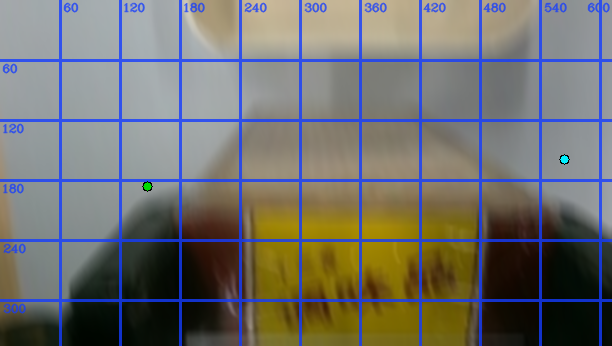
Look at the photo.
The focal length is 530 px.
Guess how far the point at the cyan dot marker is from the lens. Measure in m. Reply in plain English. 0.308 metres, roughly.
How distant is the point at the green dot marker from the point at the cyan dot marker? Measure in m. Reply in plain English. Roughly 0.241 metres.
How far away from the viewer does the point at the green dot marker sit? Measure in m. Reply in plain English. It's 0.305 metres away.
